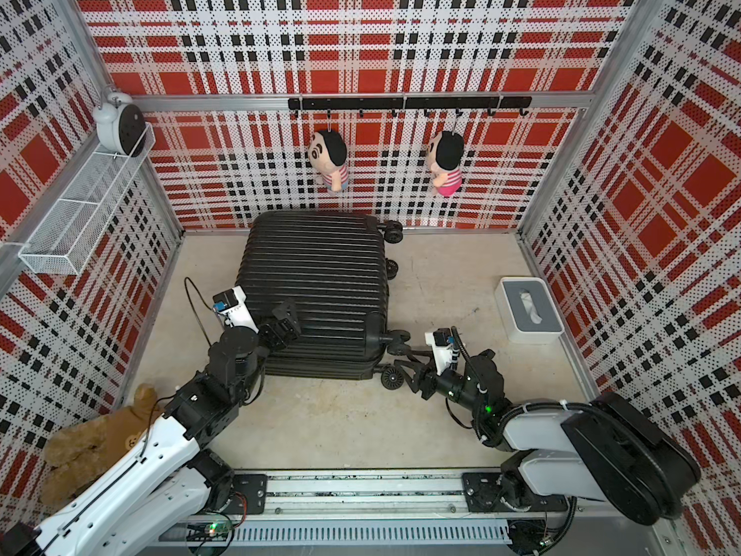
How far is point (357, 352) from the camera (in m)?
0.764
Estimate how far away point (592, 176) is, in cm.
95.8
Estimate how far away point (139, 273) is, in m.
1.059
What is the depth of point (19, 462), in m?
0.654
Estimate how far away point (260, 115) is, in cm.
96.8
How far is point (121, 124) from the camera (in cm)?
79.3
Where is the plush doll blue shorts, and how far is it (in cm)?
(328, 150), 92.5 cm
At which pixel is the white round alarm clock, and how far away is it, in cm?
(121, 127), 79.4 cm
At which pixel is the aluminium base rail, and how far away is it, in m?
(267, 511), 0.747 m
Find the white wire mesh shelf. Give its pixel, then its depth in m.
(63, 243), 0.697 m
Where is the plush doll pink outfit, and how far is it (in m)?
(446, 151), 0.957 m
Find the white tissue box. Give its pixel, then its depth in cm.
(530, 314), 96.5 cm
